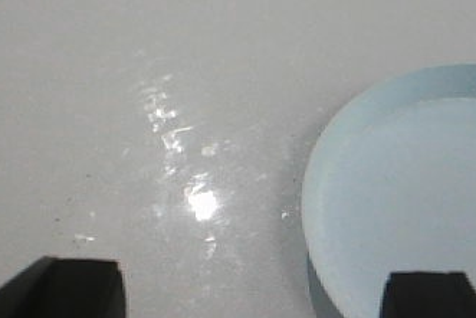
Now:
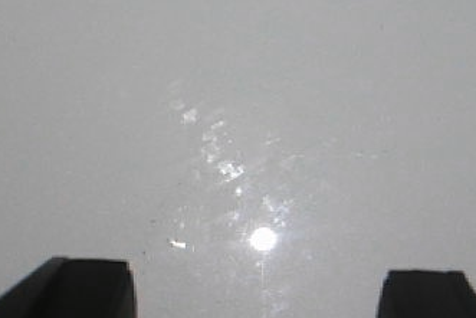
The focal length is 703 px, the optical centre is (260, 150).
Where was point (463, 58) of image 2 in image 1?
[407, 26]
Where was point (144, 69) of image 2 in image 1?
[60, 46]
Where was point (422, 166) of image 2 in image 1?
[366, 145]
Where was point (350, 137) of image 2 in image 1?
[288, 116]
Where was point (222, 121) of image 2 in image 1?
[148, 102]
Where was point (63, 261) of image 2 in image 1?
on the gripper
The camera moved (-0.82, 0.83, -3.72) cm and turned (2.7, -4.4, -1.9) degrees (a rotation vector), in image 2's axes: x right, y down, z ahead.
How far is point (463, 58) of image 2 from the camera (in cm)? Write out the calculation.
Same point in image 1: (407, 26)
Lens distortion: small
Without the rotation = (407, 26) rotated by (-2.7, 4.4, 1.9) degrees = (467, 64)
Disparity in y = 64 - 58 = 6 px, too small to triangulate
Depth by eye ≈ 47.0 cm
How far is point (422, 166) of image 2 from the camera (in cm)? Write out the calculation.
Same point in image 1: (366, 145)
Lens distortion: small
Without the rotation = (366, 145) rotated by (-2.7, 4.4, 1.9) degrees = (422, 183)
Disparity in y = 183 - 166 = 17 px
Pixels from centre = 183 - 150 = 33 px
Depth = (focal length × move down - pixels from centre × move ahead) / disparity = (703 × 0.83 - 33 × (-3.72)) / 17 = (583.49 - (-122.76)) / 17 = 706.25 / 17 = 41.5 cm
